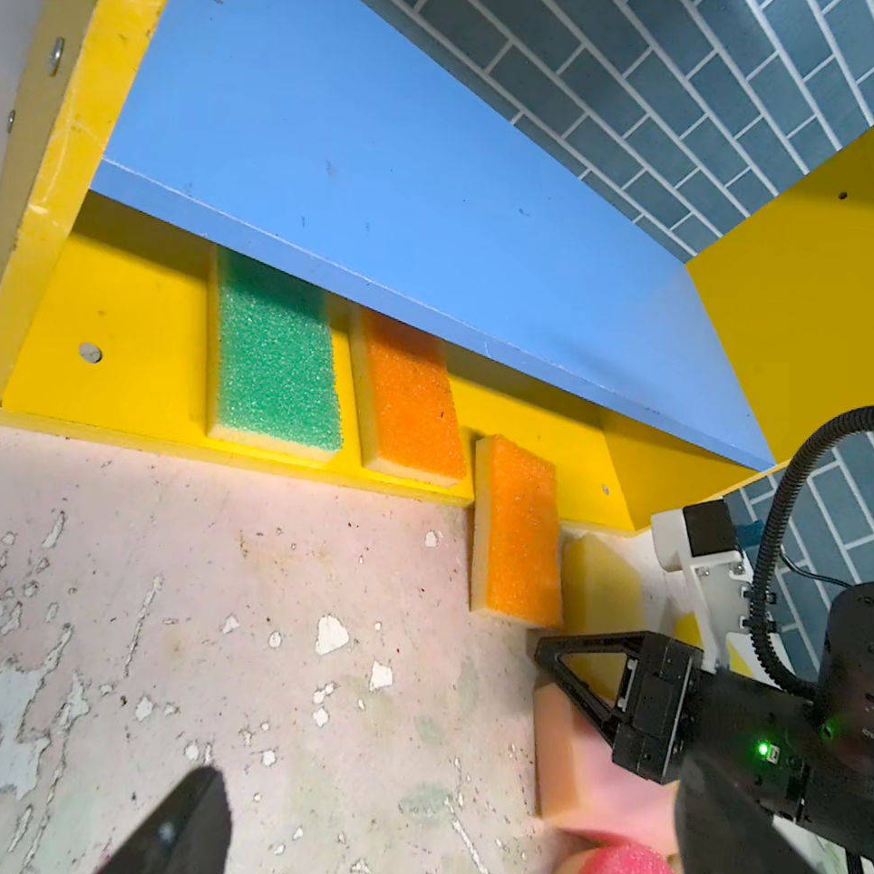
Prompt: Someone meant to say 'the left one' of the green-topped sponge near [273, 371] and the orange sponge near [514, 563], as the camera sees them, but said 'the right one' by mistake. Which did they intend, the orange sponge near [514, 563] or the green-topped sponge near [273, 371]? Format: JSON
Response: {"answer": "the green-topped sponge"}

Prompt: If the photo were flipped horizontally, which side would the green-topped sponge near [273, 371] be on, right or left? Format: JSON
Response: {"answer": "right"}

